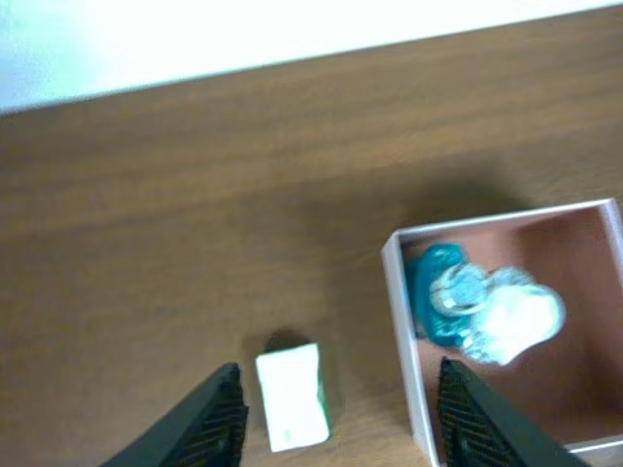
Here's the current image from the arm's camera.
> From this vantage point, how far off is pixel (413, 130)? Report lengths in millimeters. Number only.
464
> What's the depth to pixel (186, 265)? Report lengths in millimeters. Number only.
455
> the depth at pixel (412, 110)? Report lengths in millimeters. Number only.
468
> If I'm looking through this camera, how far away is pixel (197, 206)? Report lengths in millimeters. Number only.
467
